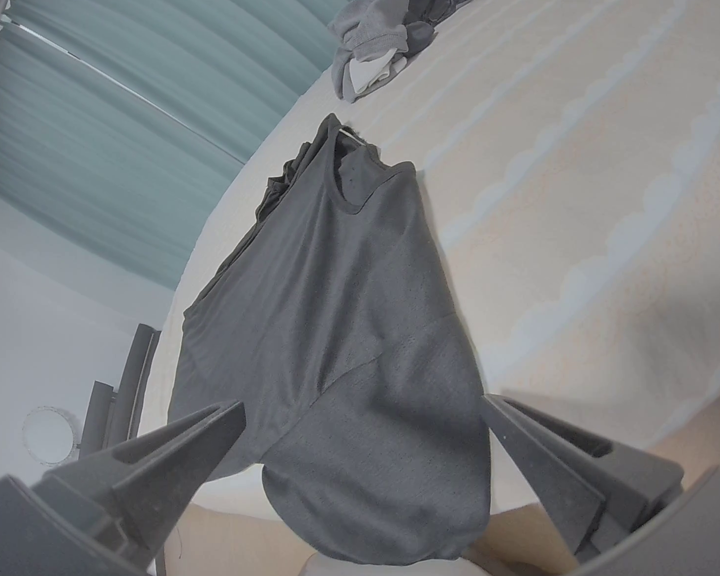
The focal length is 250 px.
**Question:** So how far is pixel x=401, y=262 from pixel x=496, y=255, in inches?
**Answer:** 2 in

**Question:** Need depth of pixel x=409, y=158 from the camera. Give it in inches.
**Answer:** 8 in

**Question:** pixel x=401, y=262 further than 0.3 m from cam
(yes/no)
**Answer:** No

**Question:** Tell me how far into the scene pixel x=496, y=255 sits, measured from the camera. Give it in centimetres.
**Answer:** 12 cm

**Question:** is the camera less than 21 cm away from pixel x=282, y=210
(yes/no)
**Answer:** No

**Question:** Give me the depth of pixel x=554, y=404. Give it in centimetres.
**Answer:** 8 cm

